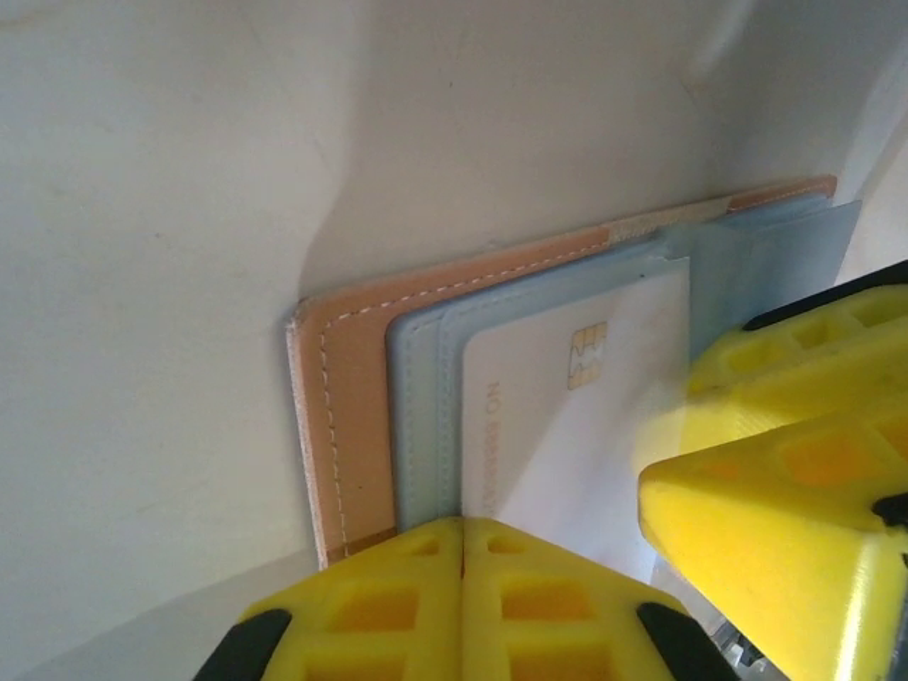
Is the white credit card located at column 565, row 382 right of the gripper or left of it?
right

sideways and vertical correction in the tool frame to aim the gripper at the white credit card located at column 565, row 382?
right 18 millimeters, then up 22 millimeters

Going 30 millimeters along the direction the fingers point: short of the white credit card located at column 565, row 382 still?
no

